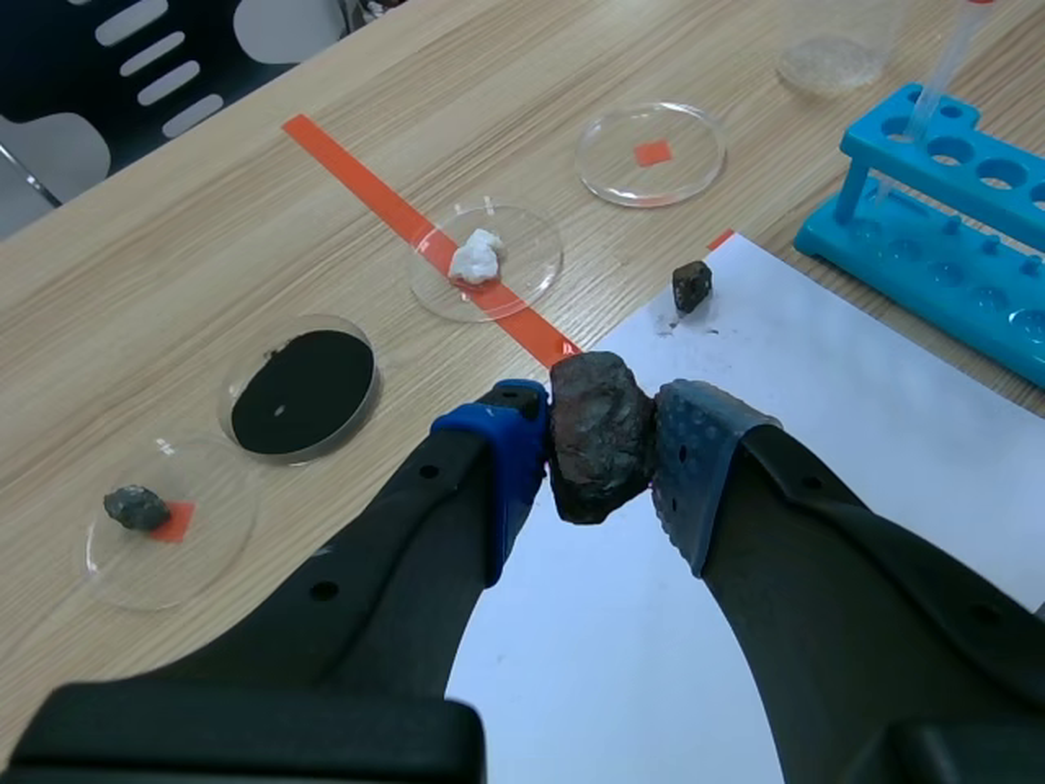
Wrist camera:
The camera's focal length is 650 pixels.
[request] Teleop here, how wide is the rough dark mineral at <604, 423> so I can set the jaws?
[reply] 2.2 centimetres, roughly.
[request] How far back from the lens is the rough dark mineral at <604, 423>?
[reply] 13.5 centimetres or so.
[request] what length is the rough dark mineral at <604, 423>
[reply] It's about 3.7 centimetres long.
